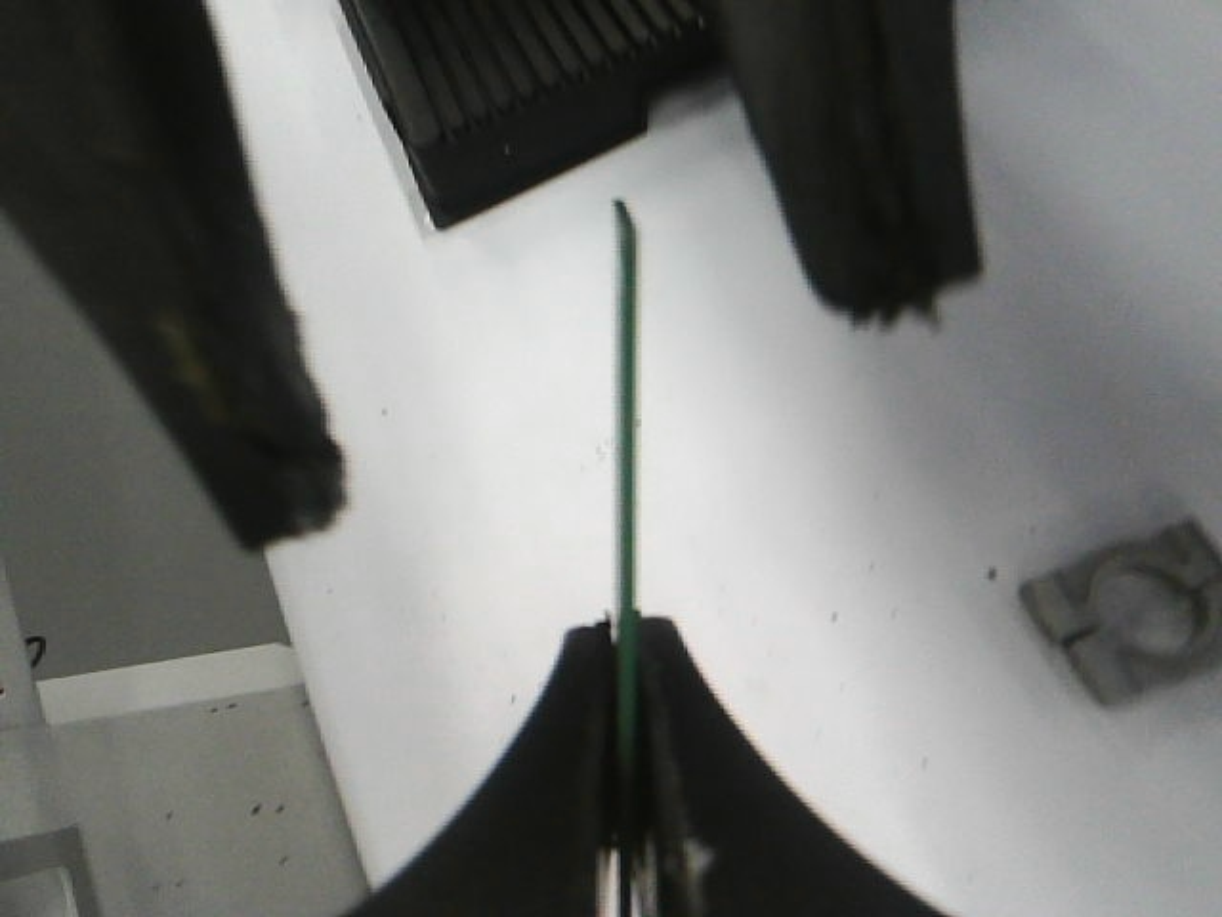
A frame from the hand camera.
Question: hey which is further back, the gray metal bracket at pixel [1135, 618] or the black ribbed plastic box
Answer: the black ribbed plastic box

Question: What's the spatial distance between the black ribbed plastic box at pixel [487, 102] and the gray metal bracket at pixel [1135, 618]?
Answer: ~26.6 centimetres

